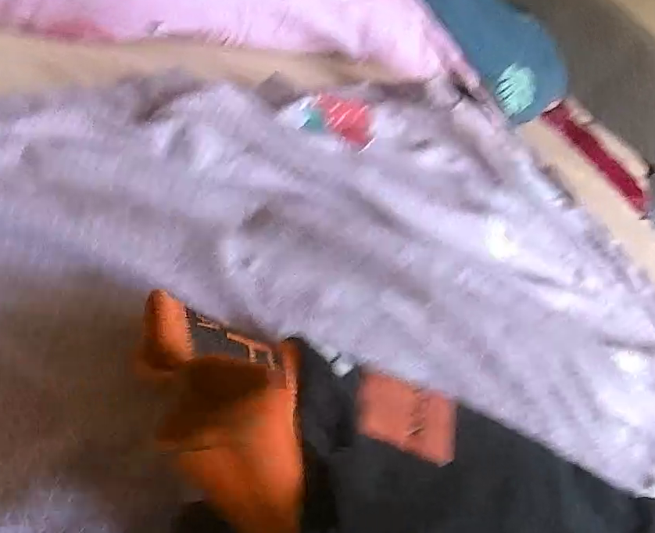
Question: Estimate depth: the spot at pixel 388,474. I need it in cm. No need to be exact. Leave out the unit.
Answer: 15

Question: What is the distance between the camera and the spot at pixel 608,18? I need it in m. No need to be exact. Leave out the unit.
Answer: 1.52

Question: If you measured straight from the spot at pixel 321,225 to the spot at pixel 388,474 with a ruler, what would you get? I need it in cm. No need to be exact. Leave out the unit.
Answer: 12

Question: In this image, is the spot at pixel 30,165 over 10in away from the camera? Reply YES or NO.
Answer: NO

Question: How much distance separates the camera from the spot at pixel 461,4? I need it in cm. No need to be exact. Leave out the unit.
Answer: 66

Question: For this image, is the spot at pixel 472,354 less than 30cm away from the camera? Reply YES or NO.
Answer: YES

